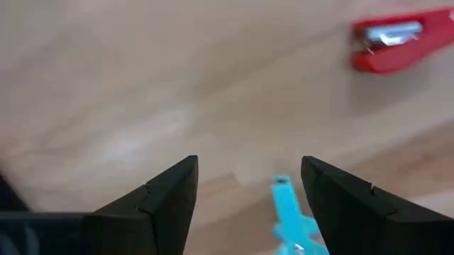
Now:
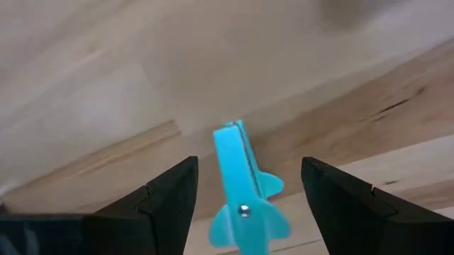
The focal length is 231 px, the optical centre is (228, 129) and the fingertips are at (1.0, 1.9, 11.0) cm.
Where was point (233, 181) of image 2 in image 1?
[291, 227]
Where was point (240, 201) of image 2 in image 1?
[295, 241]
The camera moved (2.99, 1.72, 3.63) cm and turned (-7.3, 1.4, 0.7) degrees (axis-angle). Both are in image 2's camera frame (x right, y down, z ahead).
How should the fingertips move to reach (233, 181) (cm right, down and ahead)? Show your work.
Same point in image 1: (291, 227)
Lens distortion: small
Corrected for the turn = (291, 227) rotated by (7.3, -1.4, -0.7) degrees = (283, 193)
Parallax in x = 283 − 233 = 50 px
Pixels from centre = 283 − 228 = 55 px
Depth = (focal length × move right − pixels from centre × move ahead) / parallax = (231 × 2.99 − 55 × 3.63) / 50 = (690.69 − 199.65) / 50 = 491.04 / 50 = 9.8 cm
Right of the camera = (x − centre x) × depth / focal length = (233 − 228) × 9.8 / 231 = 0.2 cm
Down from the camera = (y − centre y) × depth / focal length = (181 − 129) × 9.8 / 231 = 2.2 cm
Offset = (right, down, depth) − fingertips = (0.2, 2.2, 9.8) − (1.0, 1.9, 11.0) = (-0.8, 0.3, -1.2) cm
Between the fingers? yes
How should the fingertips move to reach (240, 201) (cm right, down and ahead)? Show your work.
Same point in image 1: (295, 241)
Lens distortion: small
Corrected for the turn = (295, 241) rotated by (7.3, -1.4, -0.7) degrees = (287, 205)
Parallax in x = 287 − 240 = 47 px
Pixels from centre = 287 − 228 = 59 px
Depth = (focal length × move right − pixels from centre × move ahead) / parallax = (231 × 2.99 − 59 × 3.63) / 47 = (690.69 − 214.17) / 47 = 476.52 / 47 = 10.1 cm
Right of the camera = (x − centre x) × depth / focal length = (240 − 228) × 10.1 / 231 = 0.5 cm
Down from the camera = (y − centre y) × depth / focal length = (201 − 129) × 10.1 / 231 = 3.1 cm
Offset = (right, down, depth) − fingertips = (0.5, 3.1, 10.1) − (1.0, 1.9, 11.0) = (-0.5, 1.2, -0.9) cm
Between the fingers? yes
